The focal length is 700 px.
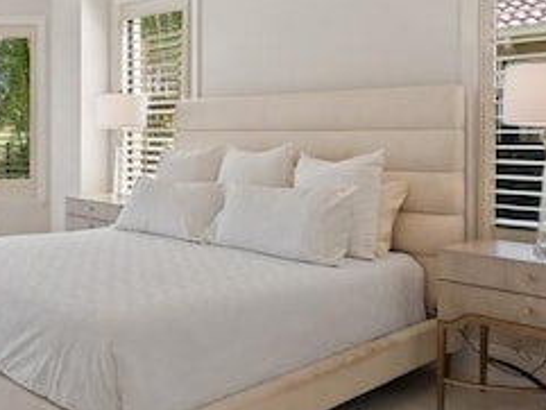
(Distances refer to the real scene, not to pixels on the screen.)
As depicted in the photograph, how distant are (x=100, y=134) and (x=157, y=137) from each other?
2.26 ft

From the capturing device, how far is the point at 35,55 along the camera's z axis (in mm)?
6485

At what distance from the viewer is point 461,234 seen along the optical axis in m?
3.79

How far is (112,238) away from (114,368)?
1.69m

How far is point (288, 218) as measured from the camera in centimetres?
346

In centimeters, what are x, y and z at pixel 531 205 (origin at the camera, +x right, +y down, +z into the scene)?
(125, -2, 375)

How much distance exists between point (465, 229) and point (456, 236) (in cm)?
13

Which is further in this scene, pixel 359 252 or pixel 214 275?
pixel 359 252

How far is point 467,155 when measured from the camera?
3.89 metres

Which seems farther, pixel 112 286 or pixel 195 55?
pixel 195 55

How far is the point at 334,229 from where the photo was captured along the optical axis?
3.42 meters

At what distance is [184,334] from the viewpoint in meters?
2.40

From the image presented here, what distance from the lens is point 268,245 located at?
347cm

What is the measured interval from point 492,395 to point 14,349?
2.34 m

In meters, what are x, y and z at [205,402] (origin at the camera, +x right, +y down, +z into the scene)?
(-0.25, 0.67, 2.47)

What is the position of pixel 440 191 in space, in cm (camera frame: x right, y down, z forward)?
(84, -9, 381)

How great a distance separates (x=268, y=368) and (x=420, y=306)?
3.97 ft

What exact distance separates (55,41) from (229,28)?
1987 mm

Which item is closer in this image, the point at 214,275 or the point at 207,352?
the point at 207,352

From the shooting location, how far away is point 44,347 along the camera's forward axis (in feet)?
7.94

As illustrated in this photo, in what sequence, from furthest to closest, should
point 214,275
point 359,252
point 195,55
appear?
point 195,55 > point 359,252 > point 214,275

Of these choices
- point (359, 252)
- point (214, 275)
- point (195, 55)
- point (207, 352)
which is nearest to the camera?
point (207, 352)

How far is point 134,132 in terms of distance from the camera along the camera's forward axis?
5810 millimetres
